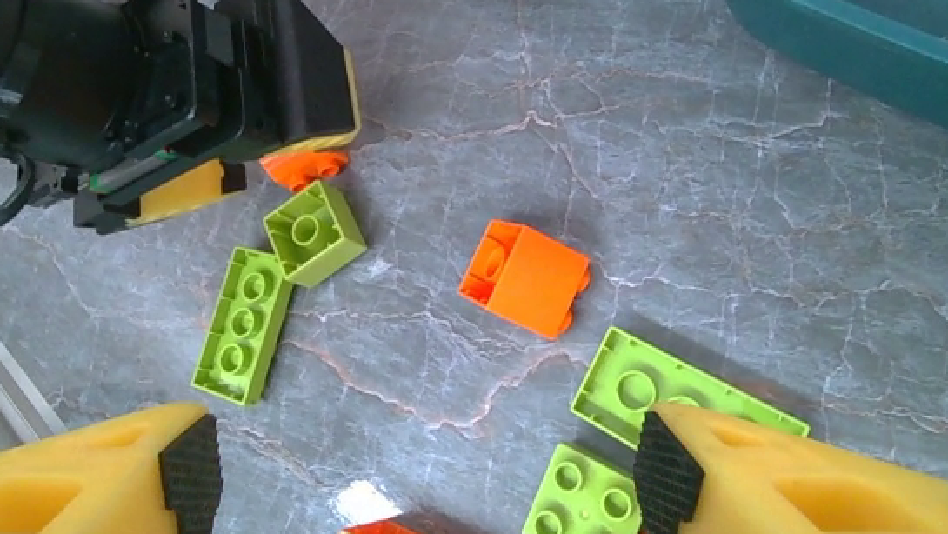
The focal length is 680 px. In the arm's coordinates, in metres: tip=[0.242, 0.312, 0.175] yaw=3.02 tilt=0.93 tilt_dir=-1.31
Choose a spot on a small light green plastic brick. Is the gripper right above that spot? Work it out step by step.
Small light green plastic brick: pixel (585, 515)
Going straight down, the gripper lands at: (638, 443)
Offset right in the image ≈ -0.015 m
Offset up in the image ≈ -0.021 m
Image right, in the arm's axes = (cos(yaw), sin(yaw)) = (cos(3.02), sin(3.02)) = (-0.993, 0.121)
Image up, in the arm's axes = (-sin(yaw), cos(yaw)) = (-0.121, -0.993)
Move = offset right × image right + offset up × image up = -0.015 × (-0.993, 0.121) + (-0.021) × (-0.121, -0.993) = (0.017, 0.019) m
Goal = tip + move = (0.242, 0.312) + (0.017, 0.019) = (0.259, 0.331) m
Length of the move = √(0.017² + 0.019²) = 0.025 m
Lined up (within 0.02 m)? 0.025 ≥ 0.02, so no
